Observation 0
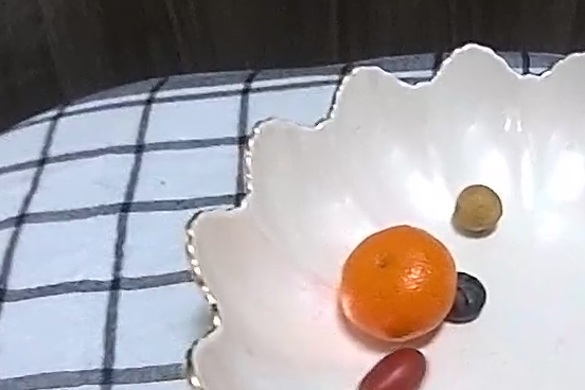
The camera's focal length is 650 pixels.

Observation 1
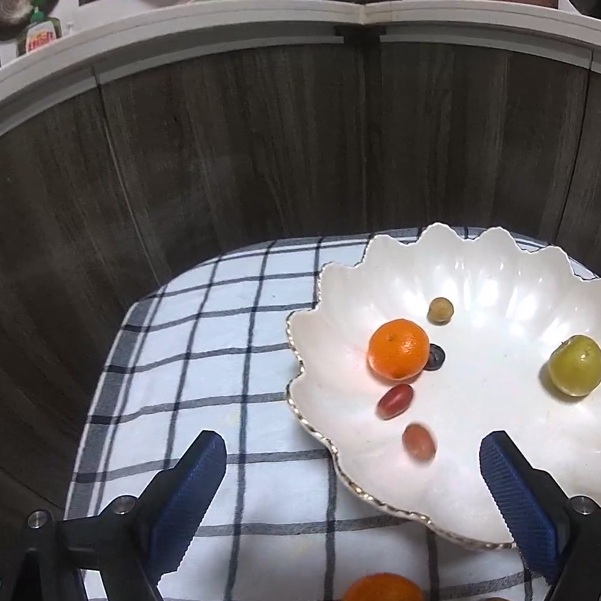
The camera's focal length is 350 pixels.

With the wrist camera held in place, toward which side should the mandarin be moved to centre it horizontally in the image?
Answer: Left
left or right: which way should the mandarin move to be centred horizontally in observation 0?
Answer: Left
